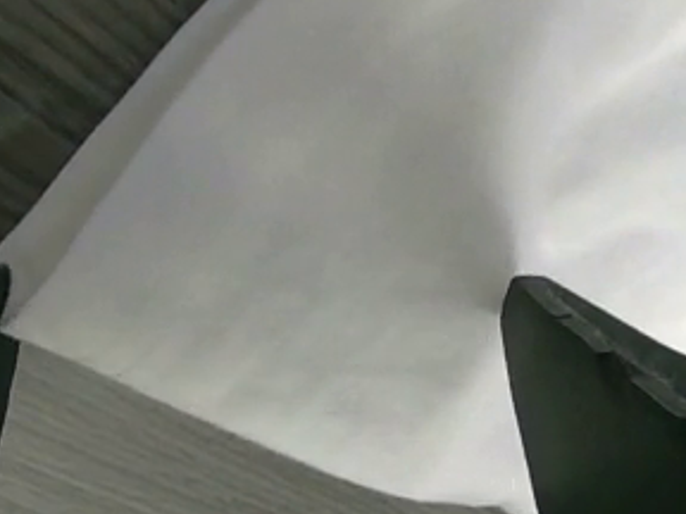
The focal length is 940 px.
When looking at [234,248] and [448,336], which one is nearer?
[234,248]

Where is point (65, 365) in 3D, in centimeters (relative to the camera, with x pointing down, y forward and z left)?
(1.9, 16.3, 4.9)

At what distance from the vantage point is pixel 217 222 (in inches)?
5.91

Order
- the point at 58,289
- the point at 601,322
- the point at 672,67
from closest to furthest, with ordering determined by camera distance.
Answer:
the point at 601,322, the point at 58,289, the point at 672,67

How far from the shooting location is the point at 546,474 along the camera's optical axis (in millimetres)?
134

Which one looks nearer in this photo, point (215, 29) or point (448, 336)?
point (215, 29)

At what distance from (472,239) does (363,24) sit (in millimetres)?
45

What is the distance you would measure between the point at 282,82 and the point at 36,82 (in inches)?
1.45

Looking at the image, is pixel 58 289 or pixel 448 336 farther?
pixel 448 336

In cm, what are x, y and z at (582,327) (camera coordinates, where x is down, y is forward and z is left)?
(0.9, 12.3, -3.0)

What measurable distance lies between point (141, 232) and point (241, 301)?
0.02m

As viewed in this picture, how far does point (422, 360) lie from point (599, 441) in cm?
6.2

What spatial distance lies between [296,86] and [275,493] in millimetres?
99

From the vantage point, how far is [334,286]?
0.16 metres

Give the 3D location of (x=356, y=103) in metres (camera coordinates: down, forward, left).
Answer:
(-0.025, 0.148, -0.002)

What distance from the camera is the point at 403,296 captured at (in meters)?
0.17

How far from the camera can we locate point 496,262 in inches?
6.72

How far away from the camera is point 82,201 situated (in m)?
0.14

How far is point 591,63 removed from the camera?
6.19 inches

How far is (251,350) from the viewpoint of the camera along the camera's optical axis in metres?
0.16

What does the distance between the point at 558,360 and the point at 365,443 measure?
61 millimetres

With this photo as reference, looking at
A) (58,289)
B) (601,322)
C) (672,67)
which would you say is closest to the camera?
(601,322)

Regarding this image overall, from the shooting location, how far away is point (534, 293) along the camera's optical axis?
14.1cm
